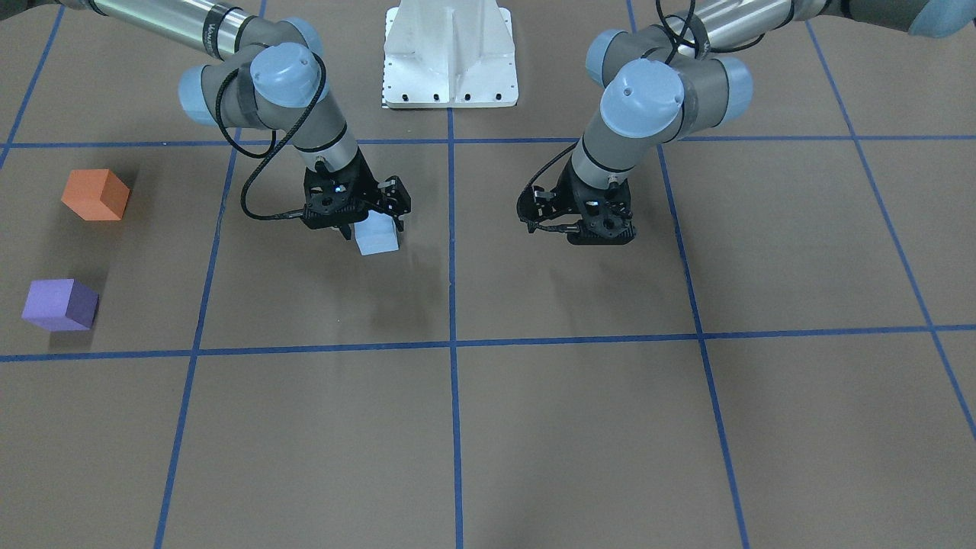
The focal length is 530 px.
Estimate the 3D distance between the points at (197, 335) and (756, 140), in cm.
105.8
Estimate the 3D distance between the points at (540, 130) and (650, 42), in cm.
36.2
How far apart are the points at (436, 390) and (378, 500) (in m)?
0.17
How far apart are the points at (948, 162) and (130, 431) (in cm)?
151.2
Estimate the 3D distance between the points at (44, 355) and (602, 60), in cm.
92.1
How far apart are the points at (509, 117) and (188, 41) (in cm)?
54.6
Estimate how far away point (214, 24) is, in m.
0.72
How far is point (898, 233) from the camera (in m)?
0.96
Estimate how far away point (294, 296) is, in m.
0.85
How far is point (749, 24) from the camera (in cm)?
71.9
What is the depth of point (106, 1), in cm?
72.3
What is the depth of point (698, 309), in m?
0.88
